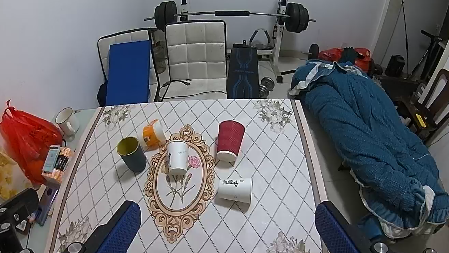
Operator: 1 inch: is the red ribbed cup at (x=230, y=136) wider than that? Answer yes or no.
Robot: yes
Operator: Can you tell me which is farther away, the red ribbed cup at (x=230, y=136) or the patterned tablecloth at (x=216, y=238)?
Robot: The more distant is the red ribbed cup.
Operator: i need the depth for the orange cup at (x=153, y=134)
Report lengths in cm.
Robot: Roughly 65.2 centimeters from the viewpoint.
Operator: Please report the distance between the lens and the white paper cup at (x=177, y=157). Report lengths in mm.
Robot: The white paper cup at (x=177, y=157) sits about 605 millimeters away.
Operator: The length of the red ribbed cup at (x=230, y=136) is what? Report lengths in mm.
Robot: Best guess, 133 millimeters.
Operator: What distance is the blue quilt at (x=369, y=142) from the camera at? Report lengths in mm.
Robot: That's 1117 millimeters.
